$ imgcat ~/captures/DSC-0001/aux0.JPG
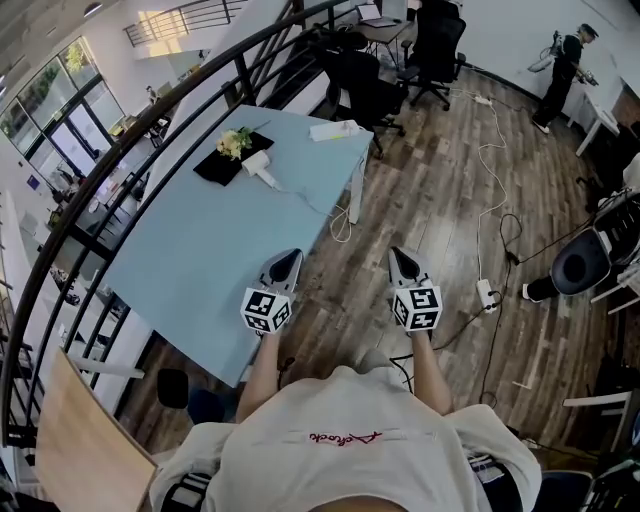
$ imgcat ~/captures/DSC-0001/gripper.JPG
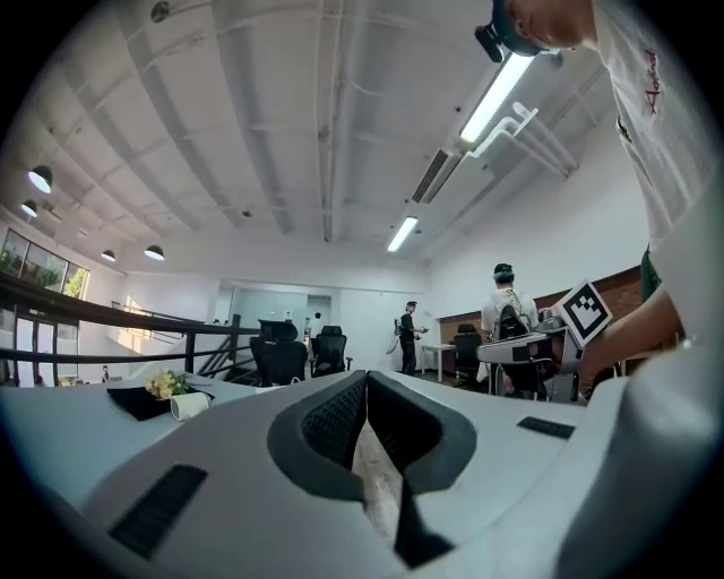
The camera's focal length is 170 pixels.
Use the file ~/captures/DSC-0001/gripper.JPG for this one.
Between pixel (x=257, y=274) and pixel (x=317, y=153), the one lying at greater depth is pixel (x=257, y=274).
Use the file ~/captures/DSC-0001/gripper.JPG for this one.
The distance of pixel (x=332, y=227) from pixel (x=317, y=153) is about 1.97 m.
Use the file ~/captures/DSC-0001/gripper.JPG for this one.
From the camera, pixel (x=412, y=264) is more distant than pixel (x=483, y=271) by 1.93 m.
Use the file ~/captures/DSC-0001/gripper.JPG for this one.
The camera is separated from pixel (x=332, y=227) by 3.90 m.
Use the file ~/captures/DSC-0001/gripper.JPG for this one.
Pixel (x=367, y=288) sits 4.39 m from the camera.
